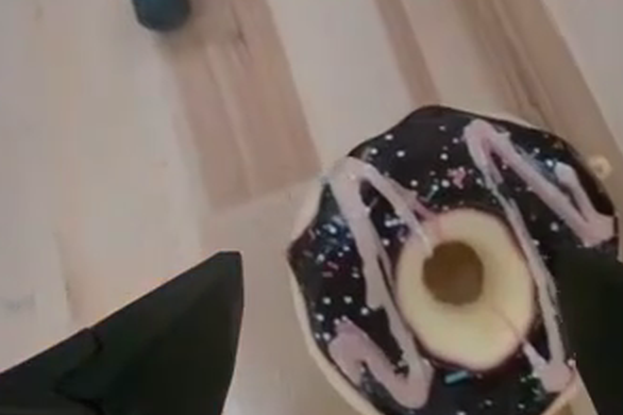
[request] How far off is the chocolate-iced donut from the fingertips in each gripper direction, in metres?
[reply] To land the fingertips on the chocolate-iced donut, translate the gripper 0.012 m right, 0.017 m down and 0.028 m forward.
